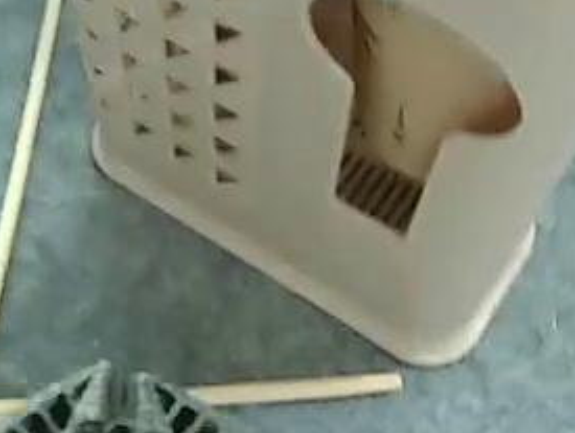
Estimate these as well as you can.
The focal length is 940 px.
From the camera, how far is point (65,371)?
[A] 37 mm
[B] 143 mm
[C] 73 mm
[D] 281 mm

[D]

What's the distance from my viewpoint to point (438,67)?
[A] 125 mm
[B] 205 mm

[B]

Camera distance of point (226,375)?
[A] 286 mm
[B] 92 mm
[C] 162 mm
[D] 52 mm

[A]

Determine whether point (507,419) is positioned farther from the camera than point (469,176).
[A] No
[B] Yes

[B]

